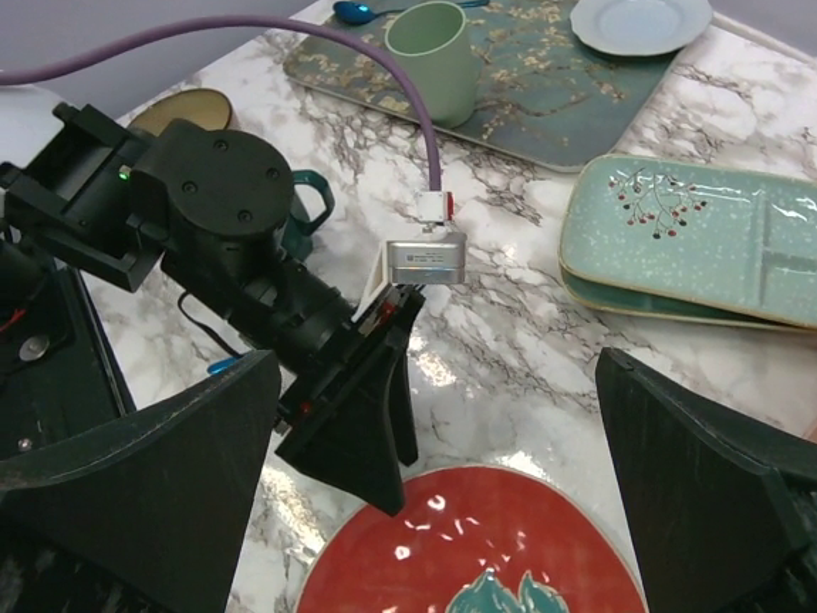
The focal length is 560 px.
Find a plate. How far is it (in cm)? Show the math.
Location: (632, 16)
Opposite edges: (570, 17), (712, 17)
Apparent size = 712 − 570 = 142 px
Real size ≈ 15.1 cm
Depth = focal length × real size / apparent size = 560 × 15.1 / 142 = 59.5 cm
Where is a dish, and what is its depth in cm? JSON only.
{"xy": [765, 246], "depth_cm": 42.2}
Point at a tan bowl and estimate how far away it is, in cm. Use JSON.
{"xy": [203, 107], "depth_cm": 62.0}
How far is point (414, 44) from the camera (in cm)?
55.5
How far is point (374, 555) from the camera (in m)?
0.361
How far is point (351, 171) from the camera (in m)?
0.594
